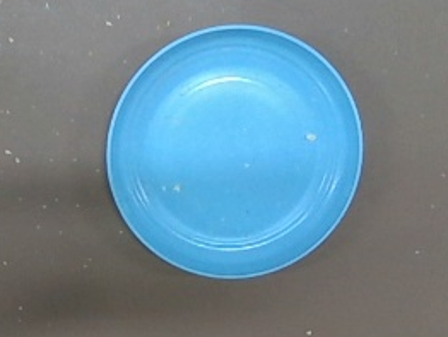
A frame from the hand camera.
Input: How much is the width of the blue plate at (235, 135), in m? Return JSON.
Output: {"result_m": 0.198}
Input: I'd like the distance from the camera to the blue plate at (235, 135). Measure in m. Return JSON.
Output: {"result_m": 0.527}
